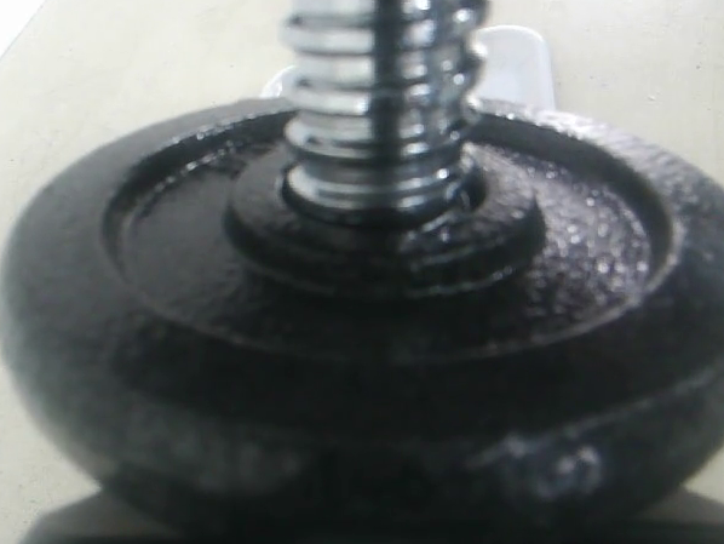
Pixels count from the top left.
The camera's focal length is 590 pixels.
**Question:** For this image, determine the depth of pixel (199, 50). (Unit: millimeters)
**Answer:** Around 516 millimeters

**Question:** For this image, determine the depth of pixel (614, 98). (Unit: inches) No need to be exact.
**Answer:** Around 14 inches

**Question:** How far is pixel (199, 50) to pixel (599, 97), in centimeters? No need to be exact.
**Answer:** Around 34 centimeters

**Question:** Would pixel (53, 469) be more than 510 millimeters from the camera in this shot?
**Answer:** No

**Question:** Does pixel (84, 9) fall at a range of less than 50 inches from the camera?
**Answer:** Yes

